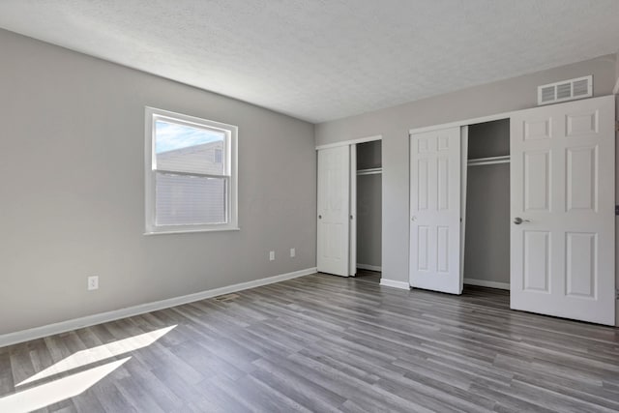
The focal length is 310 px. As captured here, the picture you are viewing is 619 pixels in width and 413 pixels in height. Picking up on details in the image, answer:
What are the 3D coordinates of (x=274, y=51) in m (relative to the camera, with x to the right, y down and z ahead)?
(-0.33, -1.46, 2.92)

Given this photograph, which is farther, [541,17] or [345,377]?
[541,17]

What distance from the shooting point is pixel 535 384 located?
6.44 feet

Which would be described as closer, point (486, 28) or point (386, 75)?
point (486, 28)

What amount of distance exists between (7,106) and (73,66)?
658 millimetres

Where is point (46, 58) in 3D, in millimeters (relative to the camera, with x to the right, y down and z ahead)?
(-2327, -1311, 2754)

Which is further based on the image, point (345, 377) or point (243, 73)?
point (243, 73)

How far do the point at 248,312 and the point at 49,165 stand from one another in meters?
2.29

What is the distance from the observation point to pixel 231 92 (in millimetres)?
3965

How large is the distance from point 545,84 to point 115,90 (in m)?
4.50

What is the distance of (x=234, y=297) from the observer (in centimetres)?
390

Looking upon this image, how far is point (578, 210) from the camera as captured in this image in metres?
3.08

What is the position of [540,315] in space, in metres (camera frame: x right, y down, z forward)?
(2.40, 1.14, 3.23)

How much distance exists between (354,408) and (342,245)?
3429 mm

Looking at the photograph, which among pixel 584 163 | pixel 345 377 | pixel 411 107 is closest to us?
pixel 345 377

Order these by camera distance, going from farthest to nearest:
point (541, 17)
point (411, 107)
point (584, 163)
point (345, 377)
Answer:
point (411, 107) → point (584, 163) → point (541, 17) → point (345, 377)

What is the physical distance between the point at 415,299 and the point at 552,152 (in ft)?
7.15

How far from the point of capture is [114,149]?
10.3ft

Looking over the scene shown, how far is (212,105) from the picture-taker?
13.0 ft

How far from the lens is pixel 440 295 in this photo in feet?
13.1

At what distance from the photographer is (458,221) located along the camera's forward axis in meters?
3.96

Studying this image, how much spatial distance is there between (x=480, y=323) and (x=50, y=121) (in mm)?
4399

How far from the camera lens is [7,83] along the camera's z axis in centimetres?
256
